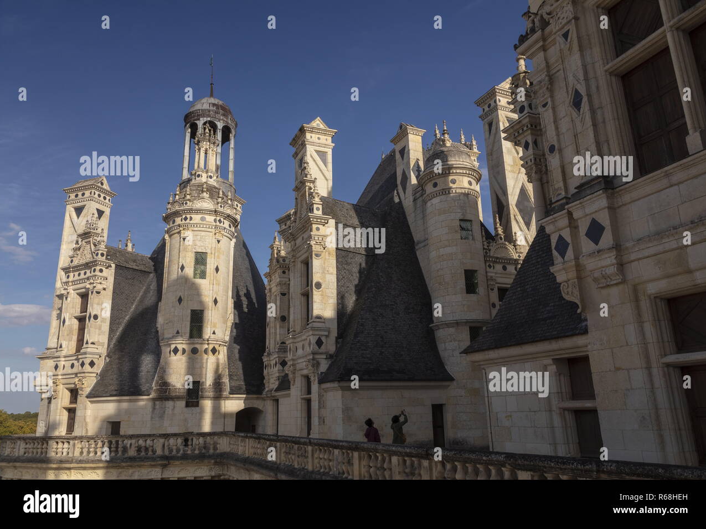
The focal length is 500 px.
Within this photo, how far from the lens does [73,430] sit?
28.9 m

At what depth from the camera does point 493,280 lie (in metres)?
23.3

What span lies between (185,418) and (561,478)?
26.0m

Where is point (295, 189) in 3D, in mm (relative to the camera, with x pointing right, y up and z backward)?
(-2892, 3803, -25546)

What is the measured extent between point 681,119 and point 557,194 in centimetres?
215

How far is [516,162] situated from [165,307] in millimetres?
22401

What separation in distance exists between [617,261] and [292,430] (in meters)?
19.1

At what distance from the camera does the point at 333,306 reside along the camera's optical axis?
22583 mm

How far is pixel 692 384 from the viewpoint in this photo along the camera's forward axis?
7.25m

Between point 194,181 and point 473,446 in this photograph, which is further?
point 194,181

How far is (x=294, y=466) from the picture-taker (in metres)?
13.0

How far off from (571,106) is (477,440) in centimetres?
1513

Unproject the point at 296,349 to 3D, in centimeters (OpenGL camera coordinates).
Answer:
(-266, -400, -2370)

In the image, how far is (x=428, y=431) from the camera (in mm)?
20516

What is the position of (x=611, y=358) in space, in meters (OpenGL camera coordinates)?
(4.09, -1.49, -7.94)

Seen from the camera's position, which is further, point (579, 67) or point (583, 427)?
point (583, 427)

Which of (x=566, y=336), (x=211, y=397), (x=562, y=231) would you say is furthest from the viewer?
(x=211, y=397)

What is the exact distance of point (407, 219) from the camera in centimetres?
2716

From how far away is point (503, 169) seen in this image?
2907 centimetres

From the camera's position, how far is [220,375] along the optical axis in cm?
2965

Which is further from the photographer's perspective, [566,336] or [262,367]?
[262,367]

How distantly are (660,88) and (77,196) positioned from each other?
120ft
